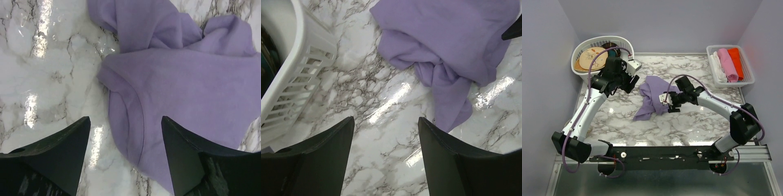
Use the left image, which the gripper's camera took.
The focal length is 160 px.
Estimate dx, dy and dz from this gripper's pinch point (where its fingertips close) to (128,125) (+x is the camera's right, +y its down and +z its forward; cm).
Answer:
(0.3, 1.6, 6.6)

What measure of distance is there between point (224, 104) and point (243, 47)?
10.0 cm

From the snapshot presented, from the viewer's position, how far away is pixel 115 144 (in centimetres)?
23.7

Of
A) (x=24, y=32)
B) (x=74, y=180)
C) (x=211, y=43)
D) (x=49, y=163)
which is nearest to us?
(x=49, y=163)

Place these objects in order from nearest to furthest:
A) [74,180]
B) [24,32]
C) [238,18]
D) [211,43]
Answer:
[74,180] < [24,32] < [211,43] < [238,18]

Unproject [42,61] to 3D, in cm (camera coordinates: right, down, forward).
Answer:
(-11.1, -4.7, 20.0)

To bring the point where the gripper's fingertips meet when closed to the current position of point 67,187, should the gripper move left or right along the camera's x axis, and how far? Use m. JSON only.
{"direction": "left", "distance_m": 0.033}

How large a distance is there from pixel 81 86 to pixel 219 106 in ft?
0.64

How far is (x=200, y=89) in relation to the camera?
0.22 metres

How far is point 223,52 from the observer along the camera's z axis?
0.727 feet

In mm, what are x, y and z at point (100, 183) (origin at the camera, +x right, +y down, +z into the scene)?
(-47, 128, 239)

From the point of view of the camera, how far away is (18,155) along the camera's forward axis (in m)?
0.06

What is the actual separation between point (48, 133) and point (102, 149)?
0.08 metres

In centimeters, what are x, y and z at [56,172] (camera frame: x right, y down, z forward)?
(-3.9, 3.8, 8.3)

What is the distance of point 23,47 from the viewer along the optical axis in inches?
7.57

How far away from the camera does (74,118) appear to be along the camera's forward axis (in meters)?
0.22

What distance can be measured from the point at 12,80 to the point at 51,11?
9.7cm

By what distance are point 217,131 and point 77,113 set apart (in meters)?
0.20

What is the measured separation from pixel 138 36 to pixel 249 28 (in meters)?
0.20

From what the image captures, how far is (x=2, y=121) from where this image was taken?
0.639 feet

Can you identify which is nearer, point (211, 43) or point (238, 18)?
point (211, 43)

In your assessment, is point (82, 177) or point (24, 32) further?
point (82, 177)

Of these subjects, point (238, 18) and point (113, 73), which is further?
point (238, 18)

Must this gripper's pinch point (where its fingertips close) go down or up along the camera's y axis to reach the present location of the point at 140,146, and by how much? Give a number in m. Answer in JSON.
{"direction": "down", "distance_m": 0.044}

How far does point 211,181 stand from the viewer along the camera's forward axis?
0.194ft

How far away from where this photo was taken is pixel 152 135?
0.22m

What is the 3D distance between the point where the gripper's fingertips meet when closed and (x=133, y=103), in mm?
64
